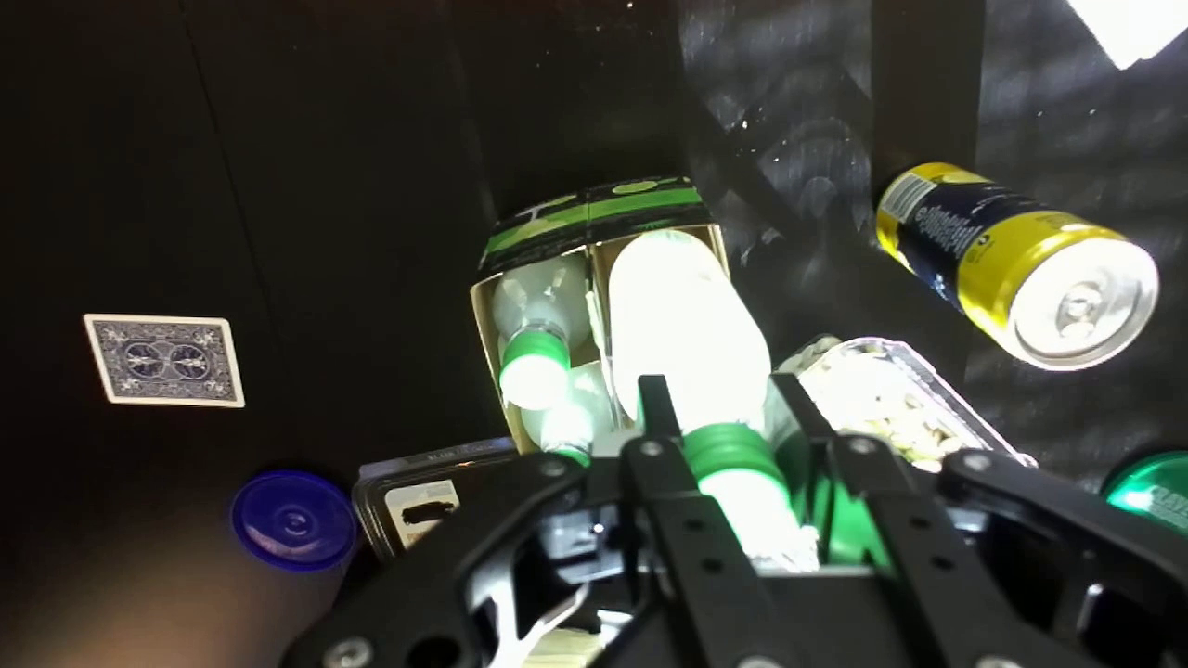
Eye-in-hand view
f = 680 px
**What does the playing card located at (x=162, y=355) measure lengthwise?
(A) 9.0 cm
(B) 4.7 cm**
A

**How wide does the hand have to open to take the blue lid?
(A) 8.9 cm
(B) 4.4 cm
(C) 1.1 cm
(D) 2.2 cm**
A

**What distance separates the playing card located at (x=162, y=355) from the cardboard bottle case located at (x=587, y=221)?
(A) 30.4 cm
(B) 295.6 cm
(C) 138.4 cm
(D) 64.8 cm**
A

